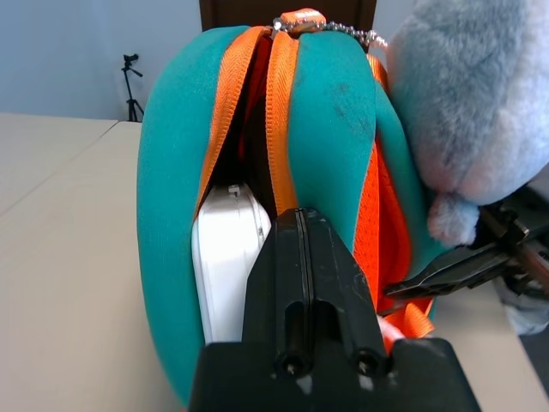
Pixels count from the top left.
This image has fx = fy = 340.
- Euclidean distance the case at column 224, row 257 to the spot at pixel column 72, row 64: 2.18 meters
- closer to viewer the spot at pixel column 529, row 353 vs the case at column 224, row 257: the case at column 224, row 257
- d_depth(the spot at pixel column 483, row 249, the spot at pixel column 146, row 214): 0.08 meters
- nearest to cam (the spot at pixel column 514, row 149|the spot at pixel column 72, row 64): the spot at pixel column 514, row 149
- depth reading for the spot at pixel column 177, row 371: 0.12 meters
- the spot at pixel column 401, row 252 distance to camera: 0.15 meters
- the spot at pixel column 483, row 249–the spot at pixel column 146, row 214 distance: 0.18 meters
